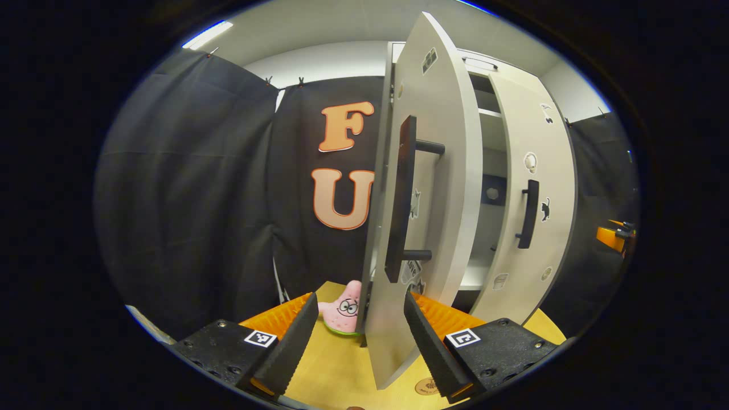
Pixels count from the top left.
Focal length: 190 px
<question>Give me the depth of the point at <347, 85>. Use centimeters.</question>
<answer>I'd estimate 82.8 cm.</answer>
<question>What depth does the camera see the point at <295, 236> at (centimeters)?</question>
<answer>87.4 cm.</answer>
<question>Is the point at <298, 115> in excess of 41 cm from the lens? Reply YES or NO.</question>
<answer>YES</answer>
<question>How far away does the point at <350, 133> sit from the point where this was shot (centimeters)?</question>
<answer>Somewhere near 79.9 cm.</answer>
